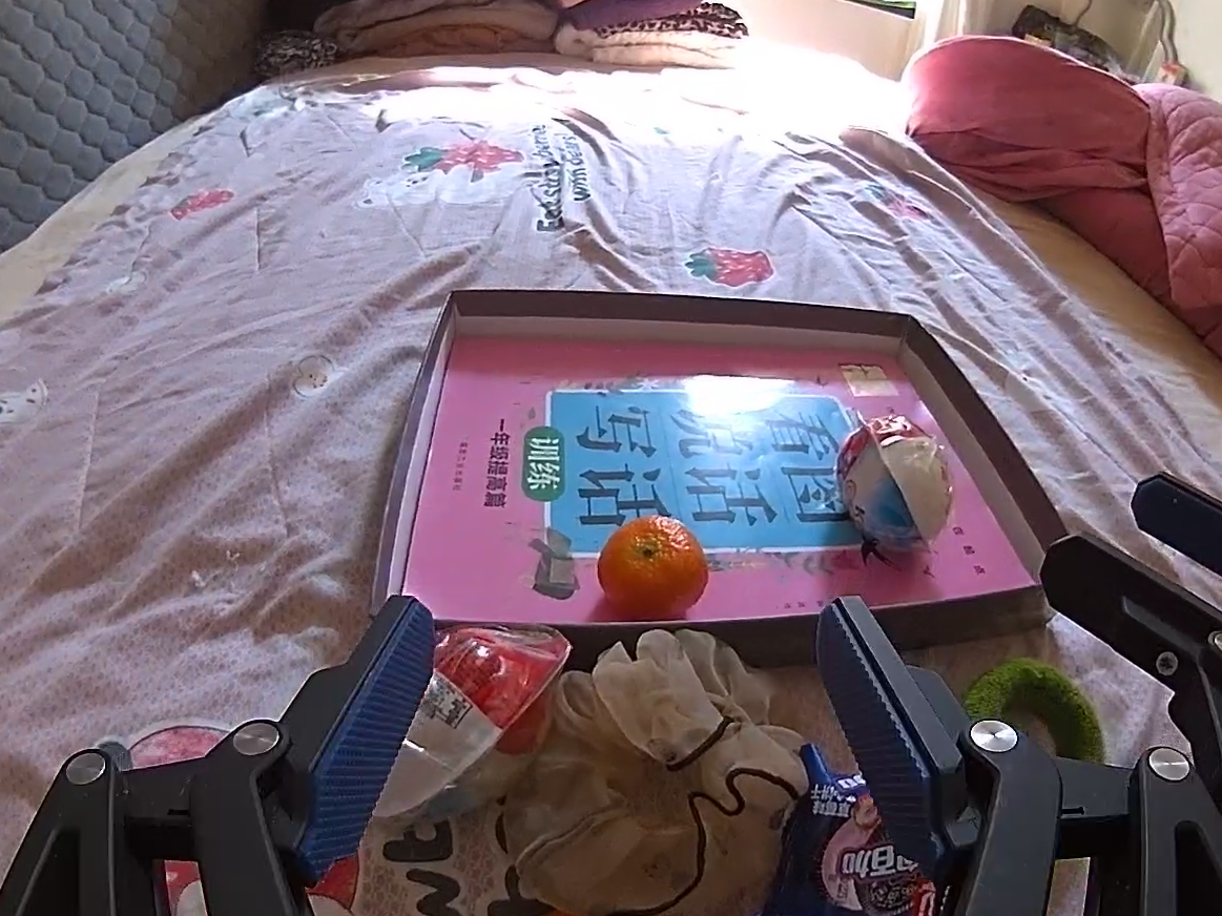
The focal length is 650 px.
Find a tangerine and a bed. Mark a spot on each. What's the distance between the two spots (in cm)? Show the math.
Tangerine: pixel (651, 564), depth ~ 22.9 cm
Bed: pixel (148, 386), depth ~ 31.1 cm
Offset in the image plane ~ 30.8 cm
Depth offset = 31.1 - 22.9 = 8.2 cm
Distance = sqrt(offset in the image plane**2 + depth offset**2) = sqrt(30.8**2 + 8.2**2) = 31.9 cm
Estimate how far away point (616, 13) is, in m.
1.027
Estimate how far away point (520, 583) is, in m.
0.253
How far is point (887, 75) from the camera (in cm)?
256.3
